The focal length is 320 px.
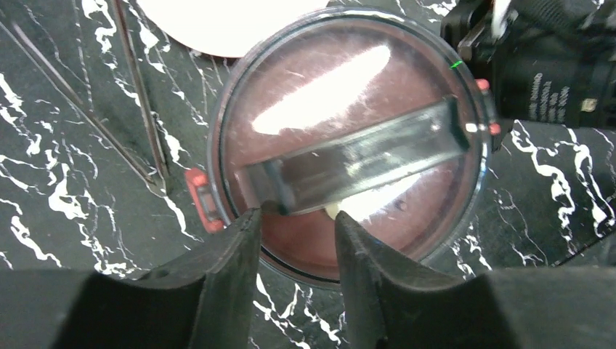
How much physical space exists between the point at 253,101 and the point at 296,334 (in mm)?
289

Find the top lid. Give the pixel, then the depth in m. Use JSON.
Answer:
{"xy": [312, 73], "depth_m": 0.158}

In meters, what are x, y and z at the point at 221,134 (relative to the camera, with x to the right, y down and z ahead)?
(-0.041, -0.022, 0.157)

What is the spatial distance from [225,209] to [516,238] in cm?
35.6

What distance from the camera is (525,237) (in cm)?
36.2

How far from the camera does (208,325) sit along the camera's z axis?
0.066m

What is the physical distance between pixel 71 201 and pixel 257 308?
0.736ft

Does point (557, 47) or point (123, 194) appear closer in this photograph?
point (557, 47)

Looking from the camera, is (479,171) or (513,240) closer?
(479,171)

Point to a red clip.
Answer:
(200, 200)

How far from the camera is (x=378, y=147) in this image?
13.6cm

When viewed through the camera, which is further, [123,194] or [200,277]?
[123,194]

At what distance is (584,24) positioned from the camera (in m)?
0.158

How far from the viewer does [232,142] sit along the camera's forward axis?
0.522 feet

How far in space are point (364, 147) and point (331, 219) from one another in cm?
4.6

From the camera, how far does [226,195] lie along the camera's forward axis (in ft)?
0.518

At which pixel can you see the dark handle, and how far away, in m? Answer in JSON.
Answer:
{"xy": [363, 153], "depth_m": 0.136}

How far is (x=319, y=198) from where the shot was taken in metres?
0.137

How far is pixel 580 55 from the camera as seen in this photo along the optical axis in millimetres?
156

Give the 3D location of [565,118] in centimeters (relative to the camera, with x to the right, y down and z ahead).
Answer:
(14.5, -3.2, 17.1)
